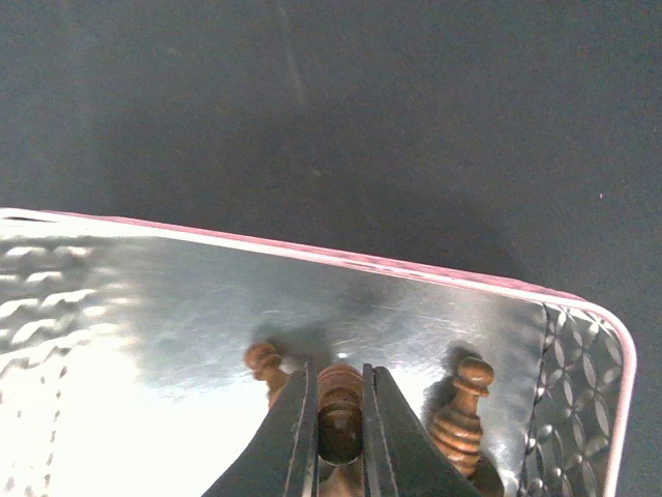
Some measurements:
### Guess how far the spot at column 368, row 351 is from the lens. Tell me briefly.
About 142 millimeters from the camera.

### The spot at column 25, row 158: less than 300 millimeters from camera? (yes/no)
Yes.

### Find the distance between the spot at column 61, row 55 and the camera. Tell me briefly.
157 millimeters from the camera.

### How far back from the lens is the spot at column 578, row 206? Tell me briefly.
About 137 millimeters from the camera.

### what is distance of the spot at column 275, row 195 to the camera
Tell me briefly.
148 millimeters from the camera.

